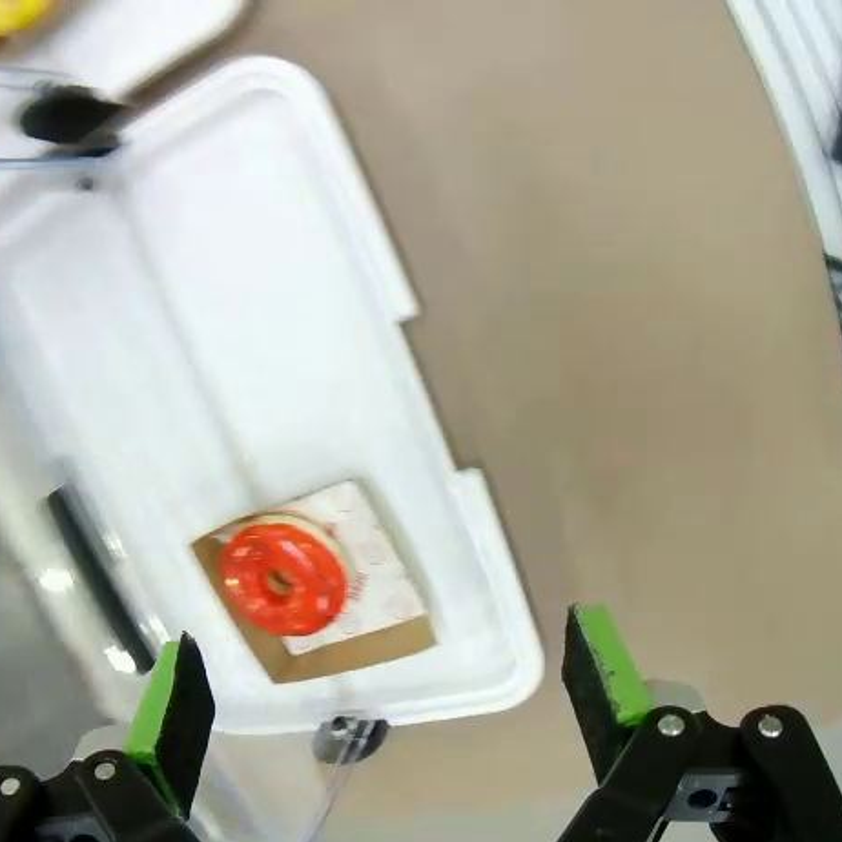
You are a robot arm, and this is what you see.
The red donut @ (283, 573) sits 44.4 centimeters from the camera.
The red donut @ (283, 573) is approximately 8.7 centimeters in width.
